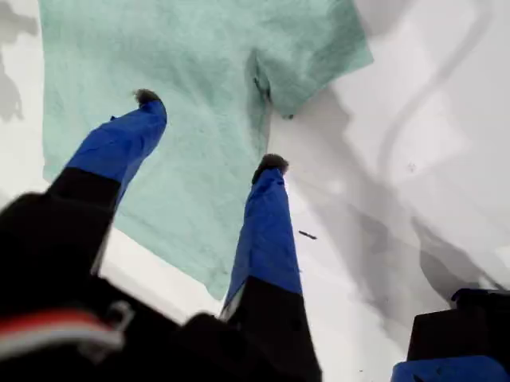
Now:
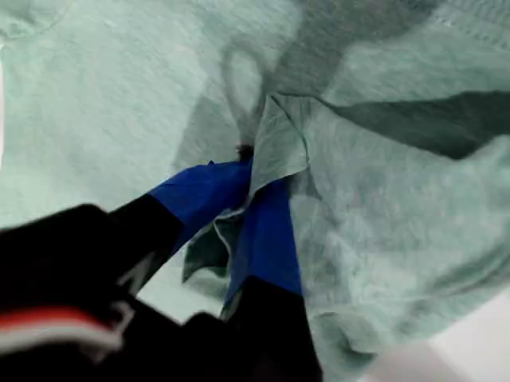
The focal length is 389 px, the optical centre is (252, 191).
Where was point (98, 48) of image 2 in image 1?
out of view
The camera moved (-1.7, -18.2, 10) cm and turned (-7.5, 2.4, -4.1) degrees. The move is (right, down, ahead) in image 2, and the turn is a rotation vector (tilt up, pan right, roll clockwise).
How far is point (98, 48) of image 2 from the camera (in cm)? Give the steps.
Same point in image 1: out of view, so can't triangulate
Depth: about 21.2 cm
